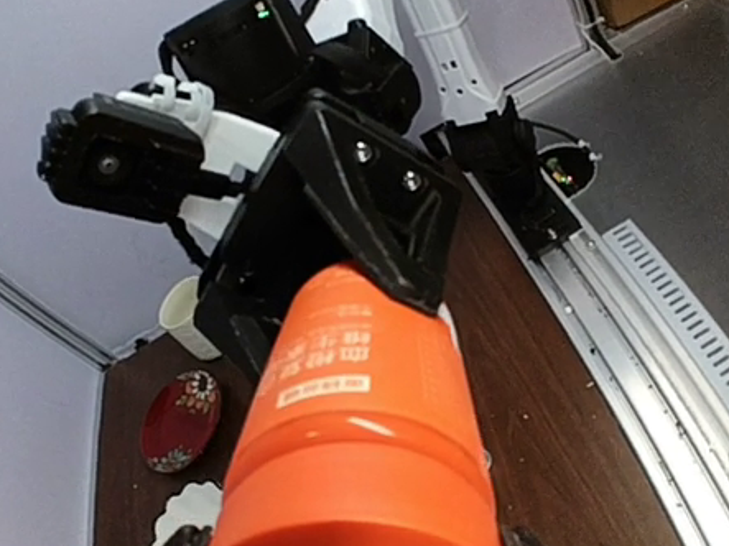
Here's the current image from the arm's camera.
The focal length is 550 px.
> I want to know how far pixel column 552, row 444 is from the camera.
approx. 0.470 meters
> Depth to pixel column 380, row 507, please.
approx. 0.072 meters
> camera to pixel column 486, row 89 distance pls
approx. 0.521 meters
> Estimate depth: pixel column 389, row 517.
approx. 0.070 meters
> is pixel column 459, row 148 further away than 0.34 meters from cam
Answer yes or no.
yes
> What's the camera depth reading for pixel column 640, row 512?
approx. 0.393 meters
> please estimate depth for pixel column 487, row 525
approx. 0.080 meters
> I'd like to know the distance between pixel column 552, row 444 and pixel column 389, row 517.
approx. 0.450 meters
